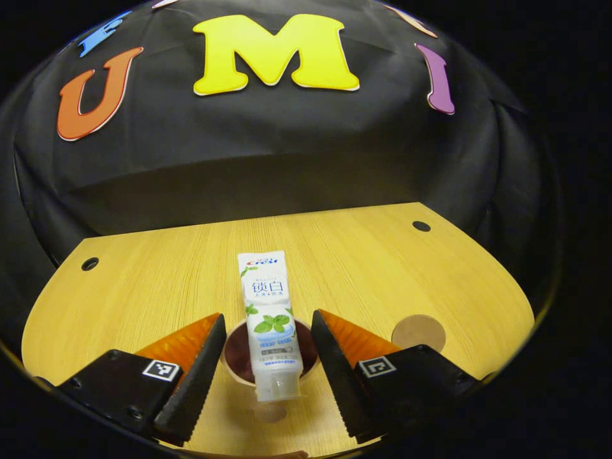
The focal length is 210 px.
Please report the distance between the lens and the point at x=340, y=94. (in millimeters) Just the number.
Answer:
343
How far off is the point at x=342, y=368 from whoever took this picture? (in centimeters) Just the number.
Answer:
7.9
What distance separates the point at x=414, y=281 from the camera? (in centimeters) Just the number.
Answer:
30.0
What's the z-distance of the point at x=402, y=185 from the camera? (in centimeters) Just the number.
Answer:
51.4
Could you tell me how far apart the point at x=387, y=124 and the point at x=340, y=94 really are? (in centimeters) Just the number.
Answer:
13.8
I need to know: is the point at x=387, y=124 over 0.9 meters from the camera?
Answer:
Nope
